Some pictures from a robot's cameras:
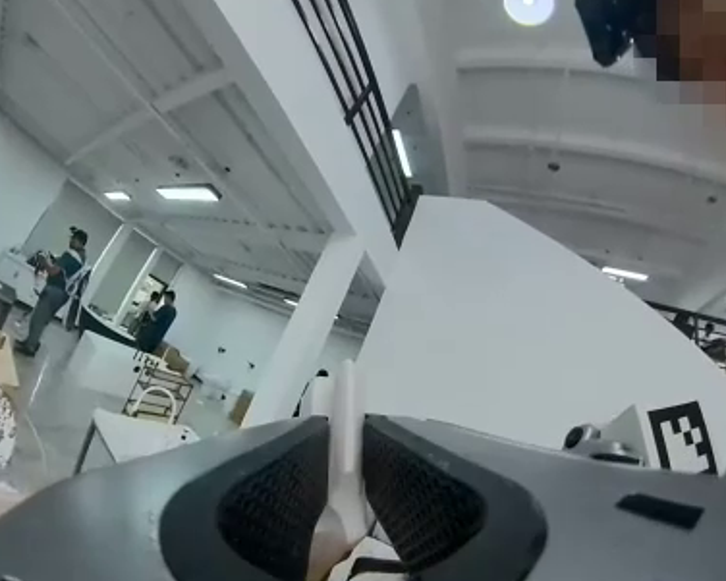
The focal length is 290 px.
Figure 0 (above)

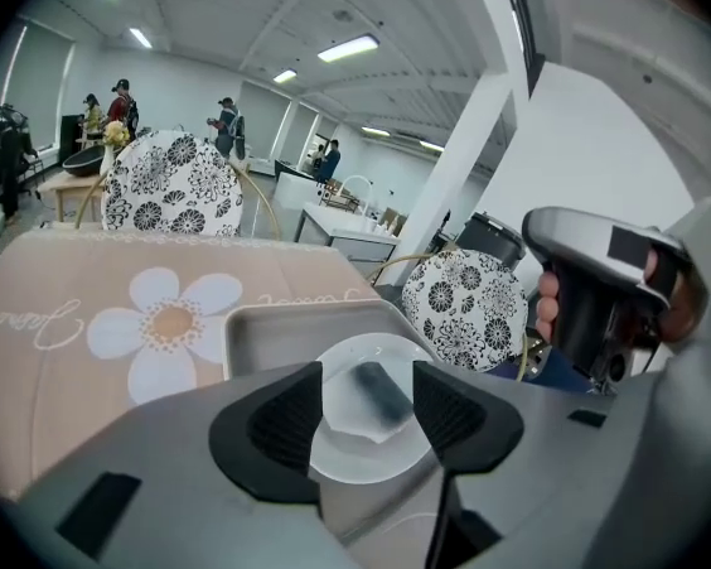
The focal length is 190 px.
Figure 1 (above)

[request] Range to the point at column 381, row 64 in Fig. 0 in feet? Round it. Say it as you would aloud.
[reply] Nine feet.
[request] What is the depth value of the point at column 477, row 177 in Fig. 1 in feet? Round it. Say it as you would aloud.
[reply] Twelve feet.
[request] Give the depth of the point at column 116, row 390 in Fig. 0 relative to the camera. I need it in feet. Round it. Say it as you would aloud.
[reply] Ten feet.
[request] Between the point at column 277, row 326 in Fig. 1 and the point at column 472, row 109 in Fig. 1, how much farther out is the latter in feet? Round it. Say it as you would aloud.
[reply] Three feet.
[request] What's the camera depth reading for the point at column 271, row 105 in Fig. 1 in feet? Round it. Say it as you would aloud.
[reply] Thirteen feet.
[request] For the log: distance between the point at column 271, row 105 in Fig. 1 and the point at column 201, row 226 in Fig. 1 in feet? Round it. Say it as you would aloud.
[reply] Twenty feet.
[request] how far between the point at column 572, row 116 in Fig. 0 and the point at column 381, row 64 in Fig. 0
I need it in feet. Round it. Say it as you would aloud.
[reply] Eleven feet.
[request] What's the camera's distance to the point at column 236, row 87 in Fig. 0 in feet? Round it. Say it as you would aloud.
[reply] Five feet.
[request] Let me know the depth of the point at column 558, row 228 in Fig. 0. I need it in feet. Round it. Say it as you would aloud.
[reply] Twenty feet.
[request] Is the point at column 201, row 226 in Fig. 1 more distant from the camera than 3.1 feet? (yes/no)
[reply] No.
